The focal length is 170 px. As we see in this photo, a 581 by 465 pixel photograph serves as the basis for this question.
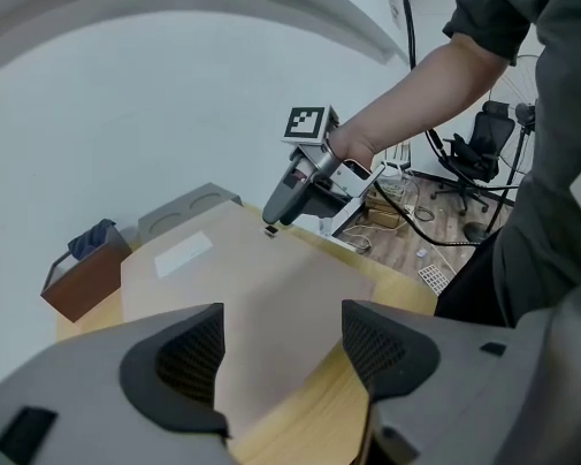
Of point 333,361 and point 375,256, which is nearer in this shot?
point 333,361

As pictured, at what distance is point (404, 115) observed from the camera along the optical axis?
180mm

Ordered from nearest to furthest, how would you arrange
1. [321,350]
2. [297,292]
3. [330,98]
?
[321,350] → [297,292] → [330,98]

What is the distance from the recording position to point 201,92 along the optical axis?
1.233 ft

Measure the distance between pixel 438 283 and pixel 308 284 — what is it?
1.24 m

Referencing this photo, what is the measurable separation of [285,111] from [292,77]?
155 mm

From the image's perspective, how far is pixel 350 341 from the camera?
8.5 cm

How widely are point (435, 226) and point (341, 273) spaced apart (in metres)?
1.72

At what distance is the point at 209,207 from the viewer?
370 millimetres

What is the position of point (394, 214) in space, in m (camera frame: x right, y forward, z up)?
(0.897, 1.375, 0.145)

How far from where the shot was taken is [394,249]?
123.7cm

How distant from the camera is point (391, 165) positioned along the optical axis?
4.819ft

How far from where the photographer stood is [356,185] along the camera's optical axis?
223 millimetres

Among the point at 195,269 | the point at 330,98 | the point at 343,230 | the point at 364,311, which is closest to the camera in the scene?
the point at 364,311

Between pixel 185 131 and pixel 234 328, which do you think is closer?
pixel 234 328

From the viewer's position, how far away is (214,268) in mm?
218

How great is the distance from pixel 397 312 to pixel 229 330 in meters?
0.15

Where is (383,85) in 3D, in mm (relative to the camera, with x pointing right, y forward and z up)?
(874, 1175, 1336)

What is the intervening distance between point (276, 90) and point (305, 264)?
66.7 cm

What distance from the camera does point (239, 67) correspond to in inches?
16.13

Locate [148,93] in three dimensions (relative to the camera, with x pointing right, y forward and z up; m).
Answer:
(-0.360, 0.283, 0.346)

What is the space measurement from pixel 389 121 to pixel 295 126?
13.3 cm

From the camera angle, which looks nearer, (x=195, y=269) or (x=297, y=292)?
(x=297, y=292)
